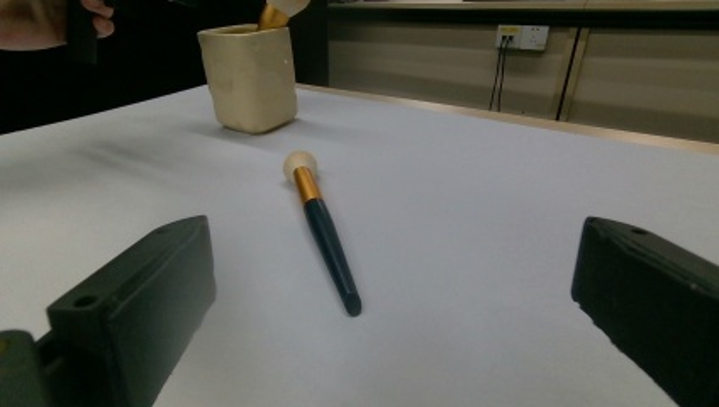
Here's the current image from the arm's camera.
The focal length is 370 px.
Q1. which one closer to camera, the spot at column 379, row 256 or the cup seen at column 250, row 77?
(A) the cup seen at column 250, row 77
(B) the spot at column 379, row 256
A1. (B)

Q2. Say how much deeper the spot at column 646, row 33 sits than the spot at column 348, row 297.
(A) 95.8 centimetres
(B) 151.6 centimetres
A2. (A)

Q3. Which is further into the scene, the spot at column 339, row 68 or the spot at column 670, row 100?
(A) the spot at column 670, row 100
(B) the spot at column 339, row 68
A3. (B)

Q4. What's the as-the-crow-flies distance from the spot at column 251, row 119 to the cup seen at column 250, row 77?
(A) 4.7 centimetres
(B) 9.8 centimetres
A4. (A)

